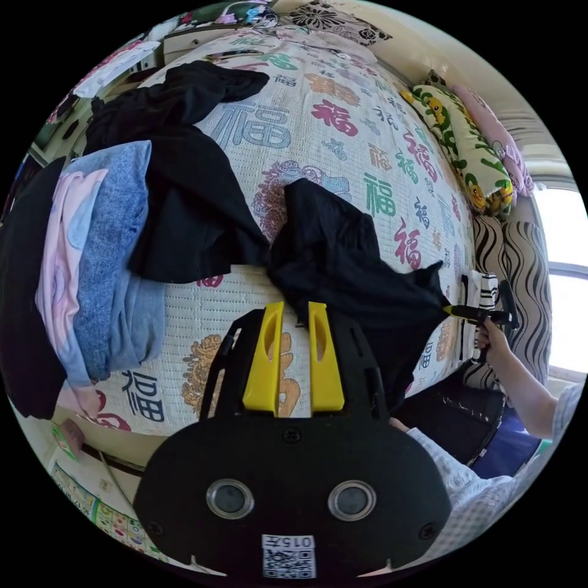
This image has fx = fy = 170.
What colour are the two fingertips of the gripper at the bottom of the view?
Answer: They are yellow.
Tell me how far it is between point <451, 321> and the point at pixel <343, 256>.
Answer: about 587 mm
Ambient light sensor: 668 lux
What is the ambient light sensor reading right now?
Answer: 668 lux
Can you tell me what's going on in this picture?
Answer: A black gripper with yellow fingertips is held over a bed where dark clothes are spread out beside a stack of folded garments, while a person's hand on the right holds another tool gripping some black fabric.
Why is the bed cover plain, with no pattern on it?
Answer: It isn't plain; the bed cover is printed with colourful Chinese characters and other designs.
